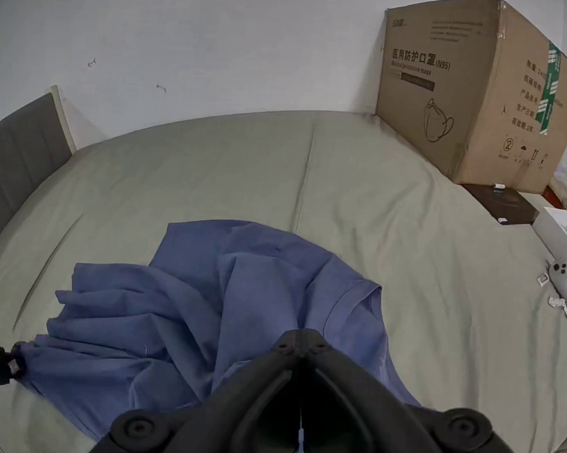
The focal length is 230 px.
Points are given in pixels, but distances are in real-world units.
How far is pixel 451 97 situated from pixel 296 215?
52.1 cm

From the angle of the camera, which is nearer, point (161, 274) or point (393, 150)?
point (161, 274)

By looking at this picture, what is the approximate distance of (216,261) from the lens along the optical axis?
0.311 meters

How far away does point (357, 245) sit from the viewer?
1.080ft

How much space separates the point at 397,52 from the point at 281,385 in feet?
3.285

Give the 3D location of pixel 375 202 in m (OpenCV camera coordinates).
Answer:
(0.169, -0.046, 0.408)

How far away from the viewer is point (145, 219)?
394 mm

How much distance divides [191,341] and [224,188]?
1.014ft

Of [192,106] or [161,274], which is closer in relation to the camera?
[161,274]

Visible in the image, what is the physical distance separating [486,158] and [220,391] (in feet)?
2.269

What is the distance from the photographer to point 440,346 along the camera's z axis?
0.674 ft

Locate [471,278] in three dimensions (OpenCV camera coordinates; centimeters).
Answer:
(28.1, 7.5, 27.1)

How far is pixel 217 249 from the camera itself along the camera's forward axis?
32.5 cm

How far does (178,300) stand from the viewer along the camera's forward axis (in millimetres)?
240

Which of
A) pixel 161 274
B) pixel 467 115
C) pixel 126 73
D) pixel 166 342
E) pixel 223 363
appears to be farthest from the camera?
pixel 126 73

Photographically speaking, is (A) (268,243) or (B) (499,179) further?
(B) (499,179)

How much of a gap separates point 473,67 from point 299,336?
0.645 metres

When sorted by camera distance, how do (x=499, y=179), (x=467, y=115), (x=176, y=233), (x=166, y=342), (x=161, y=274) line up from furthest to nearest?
1. (x=499, y=179)
2. (x=467, y=115)
3. (x=176, y=233)
4. (x=161, y=274)
5. (x=166, y=342)

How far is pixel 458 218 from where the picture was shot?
0.376 m

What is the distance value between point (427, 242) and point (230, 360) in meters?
0.330

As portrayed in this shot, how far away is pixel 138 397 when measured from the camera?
0.157 metres

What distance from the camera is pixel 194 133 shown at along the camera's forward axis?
73.0 centimetres

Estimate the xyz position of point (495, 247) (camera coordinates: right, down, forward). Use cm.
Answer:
(39.2, 3.5, 31.4)
